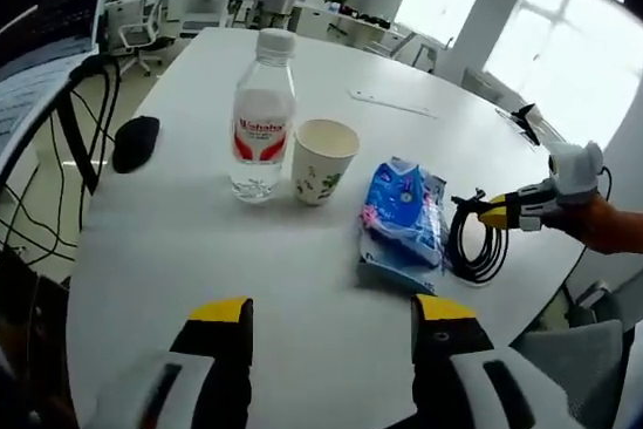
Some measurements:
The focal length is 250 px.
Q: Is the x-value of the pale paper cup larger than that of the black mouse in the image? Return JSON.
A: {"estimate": "yes"}
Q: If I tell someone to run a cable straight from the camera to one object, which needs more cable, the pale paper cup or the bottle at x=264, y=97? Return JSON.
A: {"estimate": "the pale paper cup"}
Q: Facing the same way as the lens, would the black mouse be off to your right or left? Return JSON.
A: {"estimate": "left"}
